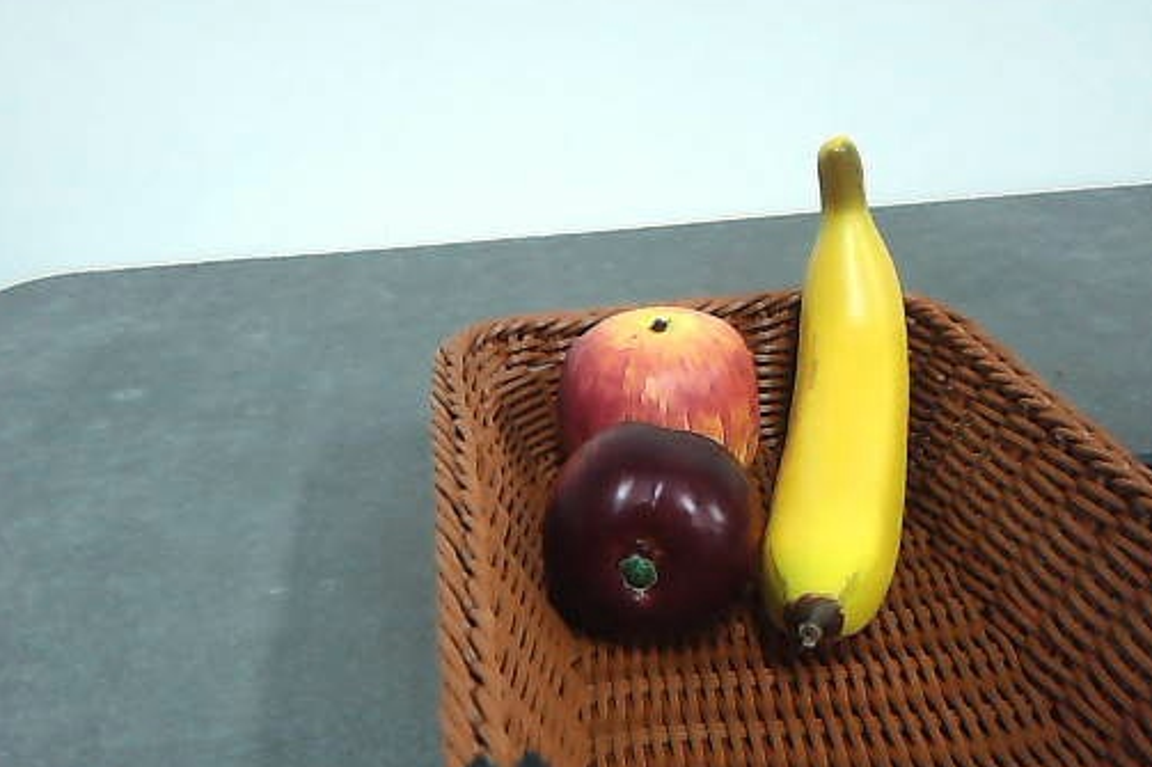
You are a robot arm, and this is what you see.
Give me the width of the banana, please. (Unit: m)
Answer: Roughly 0.037 meters
the maroon fruit at 656,518 how wide
(Unit: m)
Answer: Roughly 0.061 meters
If I drew a straight line from the maroon fruit at 656,518 to the banana at 834,534, how long would it be in m?
Answer: Roughly 0.050 meters
